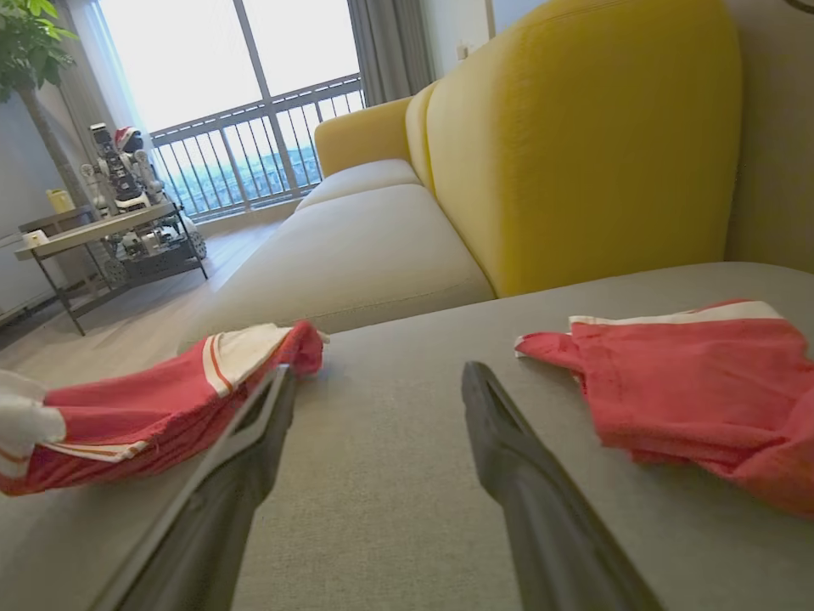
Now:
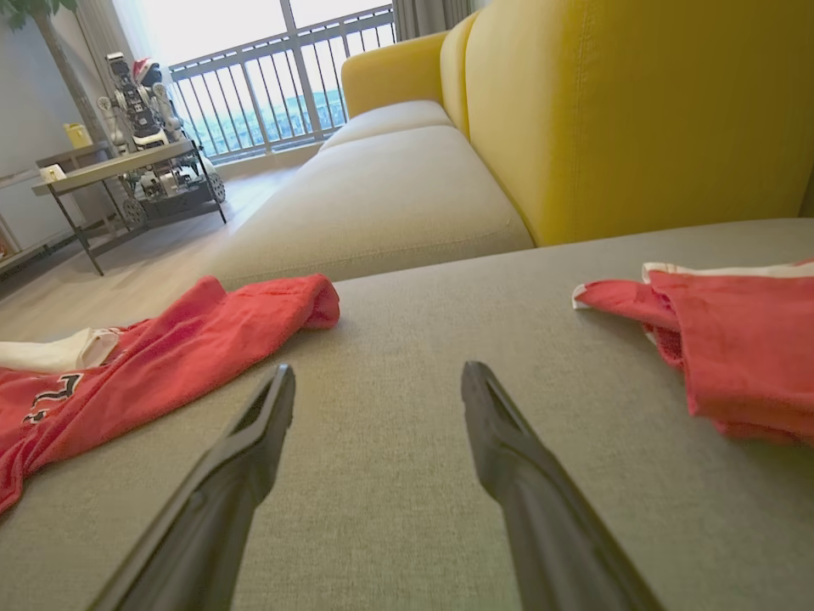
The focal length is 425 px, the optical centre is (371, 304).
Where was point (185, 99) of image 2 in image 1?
[166, 163]
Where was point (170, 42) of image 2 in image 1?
[153, 109]
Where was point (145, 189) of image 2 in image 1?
[127, 249]
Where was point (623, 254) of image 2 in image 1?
[568, 303]
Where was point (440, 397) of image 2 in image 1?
[401, 442]
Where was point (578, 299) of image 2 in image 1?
[517, 349]
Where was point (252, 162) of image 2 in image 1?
[232, 219]
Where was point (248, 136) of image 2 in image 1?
[227, 194]
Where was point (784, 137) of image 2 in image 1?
[700, 193]
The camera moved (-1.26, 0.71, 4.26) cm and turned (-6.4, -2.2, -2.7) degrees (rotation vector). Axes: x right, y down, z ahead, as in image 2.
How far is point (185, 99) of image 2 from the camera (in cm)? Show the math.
Same point in image 1: (166, 163)
Lens distortion: small
Without the rotation = (166, 163) rotated by (6.4, 2.2, 2.7) degrees = (185, 102)
Shift in y = 102 - 99 = 3 px, too small to triangulate
Depth: about 342.8 cm
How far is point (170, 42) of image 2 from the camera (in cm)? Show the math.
Same point in image 1: (153, 109)
Lens distortion: small
Without the rotation = (153, 109) rotated by (6.4, 2.2, 2.7) degrees = (172, 42)
Shift in x = 172 - 170 = 2 px, too small to triangulate
Depth: about 323.2 cm
